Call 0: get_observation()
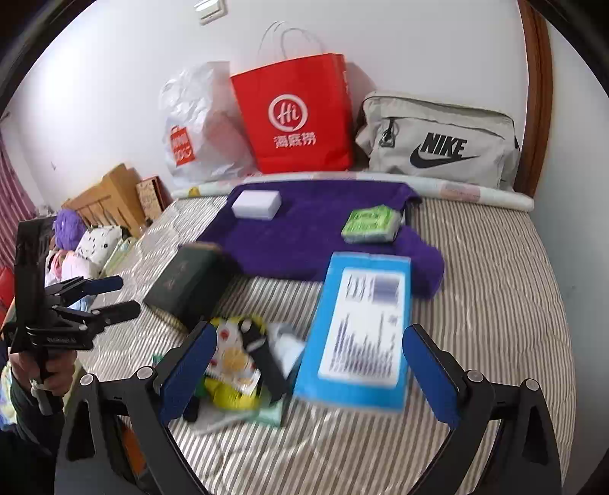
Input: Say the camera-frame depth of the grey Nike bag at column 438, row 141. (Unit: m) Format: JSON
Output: {"answer_m": 0.347}
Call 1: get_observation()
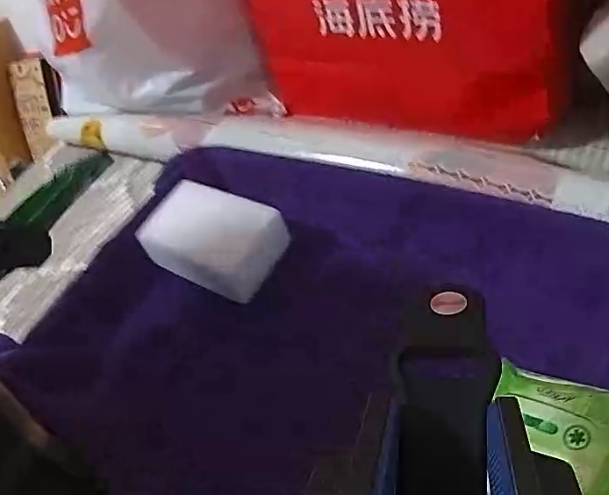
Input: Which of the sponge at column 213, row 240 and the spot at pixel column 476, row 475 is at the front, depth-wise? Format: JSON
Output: {"answer": "spot at pixel column 476, row 475"}
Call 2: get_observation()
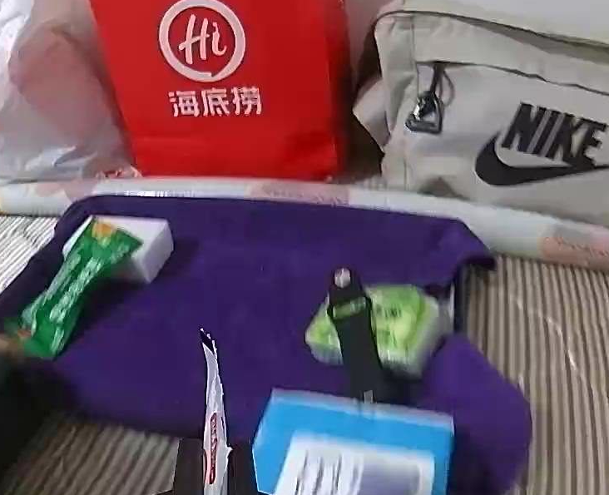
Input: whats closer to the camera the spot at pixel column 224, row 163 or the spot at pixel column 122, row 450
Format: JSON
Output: {"answer": "spot at pixel column 122, row 450"}
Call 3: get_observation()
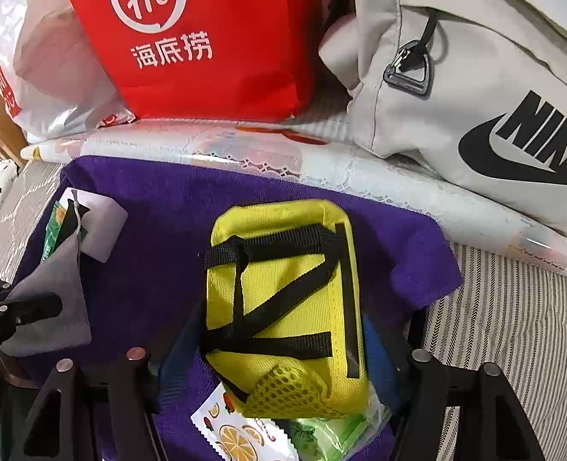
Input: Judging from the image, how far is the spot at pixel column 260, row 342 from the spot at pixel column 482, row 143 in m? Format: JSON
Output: {"answer_m": 0.177}
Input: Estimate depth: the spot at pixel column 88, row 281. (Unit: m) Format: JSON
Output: {"answer_m": 0.176}
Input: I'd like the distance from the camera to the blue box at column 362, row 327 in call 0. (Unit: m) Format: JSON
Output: {"answer_m": 0.192}
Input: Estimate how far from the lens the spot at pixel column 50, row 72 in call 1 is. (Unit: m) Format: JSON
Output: {"answer_m": 0.799}
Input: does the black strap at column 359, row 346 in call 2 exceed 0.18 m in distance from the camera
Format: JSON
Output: {"answer": true}
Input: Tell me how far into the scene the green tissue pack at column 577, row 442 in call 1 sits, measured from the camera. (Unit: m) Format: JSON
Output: {"answer_m": 0.157}
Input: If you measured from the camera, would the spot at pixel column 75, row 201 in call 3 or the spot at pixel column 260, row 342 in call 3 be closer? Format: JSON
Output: {"answer": "spot at pixel column 260, row 342 in call 3"}
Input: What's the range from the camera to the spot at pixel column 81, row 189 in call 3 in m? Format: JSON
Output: {"answer_m": 0.203}
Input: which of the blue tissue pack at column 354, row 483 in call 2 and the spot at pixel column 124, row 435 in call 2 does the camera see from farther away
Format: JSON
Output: {"answer": "spot at pixel column 124, row 435 in call 2"}
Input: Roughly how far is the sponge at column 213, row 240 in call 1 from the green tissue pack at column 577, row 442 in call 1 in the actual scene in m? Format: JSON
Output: {"answer_m": 0.210}
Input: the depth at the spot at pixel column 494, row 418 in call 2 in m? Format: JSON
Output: {"answer_m": 0.234}
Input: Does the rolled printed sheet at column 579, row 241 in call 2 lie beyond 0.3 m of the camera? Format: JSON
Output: {"answer": true}
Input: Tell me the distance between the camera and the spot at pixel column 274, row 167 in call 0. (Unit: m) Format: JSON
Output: {"answer_m": 0.531}
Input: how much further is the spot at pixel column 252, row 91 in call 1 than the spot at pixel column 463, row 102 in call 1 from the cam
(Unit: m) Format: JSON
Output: {"answer_m": 0.114}
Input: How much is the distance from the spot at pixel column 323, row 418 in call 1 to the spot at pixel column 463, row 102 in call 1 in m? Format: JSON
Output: {"answer_m": 0.217}
